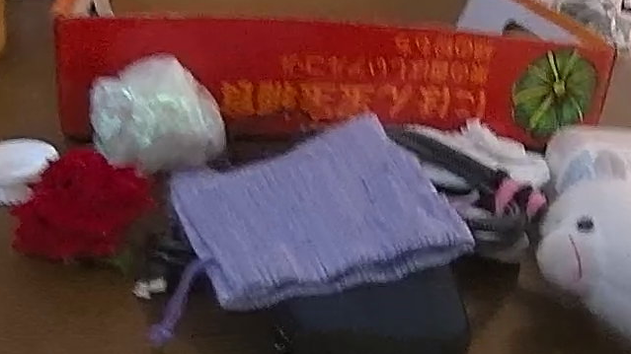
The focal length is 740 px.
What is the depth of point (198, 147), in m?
0.342
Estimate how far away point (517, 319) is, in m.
0.291
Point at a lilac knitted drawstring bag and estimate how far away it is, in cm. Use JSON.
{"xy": [318, 216], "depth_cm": 26.5}
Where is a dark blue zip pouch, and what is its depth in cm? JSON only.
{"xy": [373, 321], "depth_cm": 24.0}
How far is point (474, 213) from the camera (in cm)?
32.1
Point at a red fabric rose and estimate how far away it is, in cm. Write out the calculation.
Position in the image: (82, 206)
Edges: (43, 259), (115, 166)
Apparent size = sqrt((115 - 43)^2 + (259 - 166)^2) = 118 px
Real size: about 4.9 cm
Depth = focal length * real size / apparent size = 740 * 4.9 / 118 = 30.7 cm
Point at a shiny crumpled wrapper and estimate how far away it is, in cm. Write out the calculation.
Position in the image: (152, 111)
Edges: (92, 130), (216, 102)
Apparent size = sqrt((216 - 92)^2 + (130 - 102)^2) = 127 px
Real size: about 6.0 cm
Depth = focal length * real size / apparent size = 740 * 6.0 / 127 = 35.0 cm
